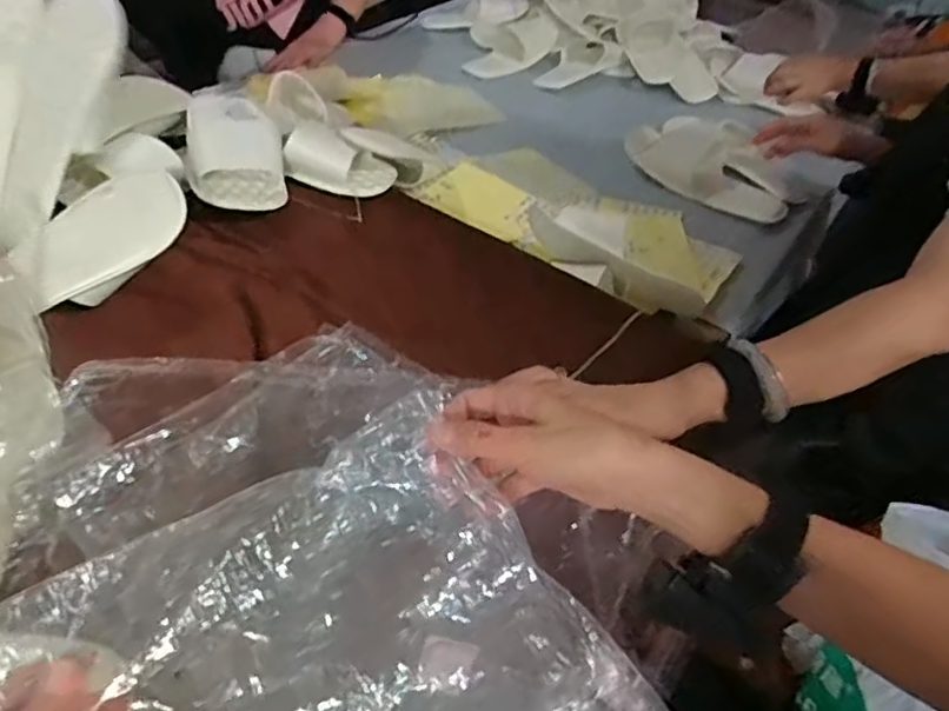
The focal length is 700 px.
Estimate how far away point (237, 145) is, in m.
0.805
